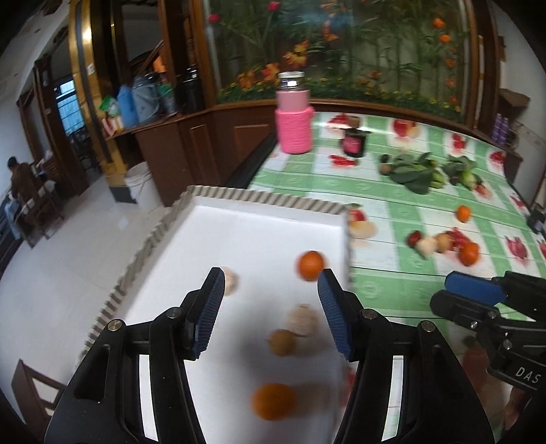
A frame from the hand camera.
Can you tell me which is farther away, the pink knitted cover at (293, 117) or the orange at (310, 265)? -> The pink knitted cover.
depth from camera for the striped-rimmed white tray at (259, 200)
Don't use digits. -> Two hundred eighty-one millimetres.
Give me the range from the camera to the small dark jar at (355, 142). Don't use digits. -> Four hundred eight millimetres.
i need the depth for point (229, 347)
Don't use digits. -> One hundred sixty-three millimetres.
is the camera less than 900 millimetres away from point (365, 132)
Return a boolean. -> True
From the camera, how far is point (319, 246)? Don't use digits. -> Two hundred fifty millimetres.
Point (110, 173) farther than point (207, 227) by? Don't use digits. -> One thousand three hundred thirty-three millimetres.
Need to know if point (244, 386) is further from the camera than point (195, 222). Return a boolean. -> False
